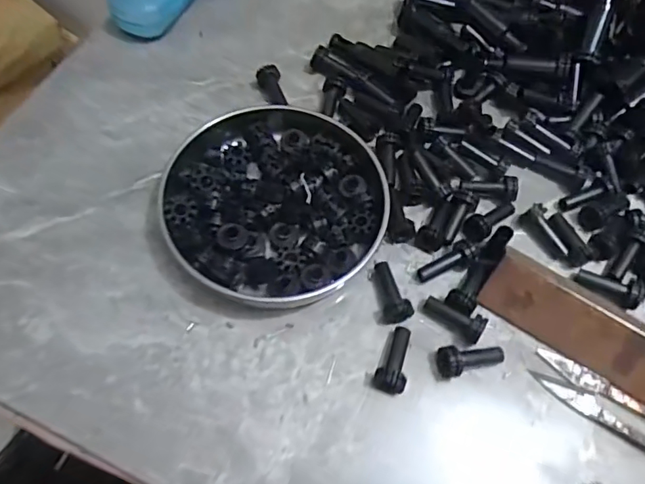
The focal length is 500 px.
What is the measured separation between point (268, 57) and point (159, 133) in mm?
108

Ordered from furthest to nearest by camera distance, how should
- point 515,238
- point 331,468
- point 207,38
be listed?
point 207,38 → point 515,238 → point 331,468

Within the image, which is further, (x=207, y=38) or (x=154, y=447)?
(x=207, y=38)

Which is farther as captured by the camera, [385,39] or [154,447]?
[385,39]

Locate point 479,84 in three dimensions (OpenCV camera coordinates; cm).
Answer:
(12.4, -12.4, 39.8)

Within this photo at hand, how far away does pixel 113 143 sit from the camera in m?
0.35

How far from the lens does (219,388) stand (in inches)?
11.31

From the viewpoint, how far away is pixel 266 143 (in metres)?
0.34

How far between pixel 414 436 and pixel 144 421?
0.490 ft

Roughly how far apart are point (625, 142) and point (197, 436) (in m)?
0.35

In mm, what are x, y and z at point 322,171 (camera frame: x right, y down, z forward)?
(0, -46, 333)

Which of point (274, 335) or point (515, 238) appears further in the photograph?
point (515, 238)

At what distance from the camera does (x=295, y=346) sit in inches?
11.75

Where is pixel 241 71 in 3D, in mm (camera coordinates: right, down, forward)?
(-63, -133, 394)

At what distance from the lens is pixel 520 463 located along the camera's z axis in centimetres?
27.7

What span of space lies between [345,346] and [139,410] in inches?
4.76

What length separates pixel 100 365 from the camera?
28.9 cm

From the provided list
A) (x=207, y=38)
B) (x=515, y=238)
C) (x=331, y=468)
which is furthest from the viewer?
(x=207, y=38)

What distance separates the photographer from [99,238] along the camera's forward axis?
32.3 centimetres

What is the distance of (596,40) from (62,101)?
0.40 m

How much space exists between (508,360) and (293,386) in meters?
0.13

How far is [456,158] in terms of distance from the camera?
14.02 inches

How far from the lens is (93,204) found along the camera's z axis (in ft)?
1.12
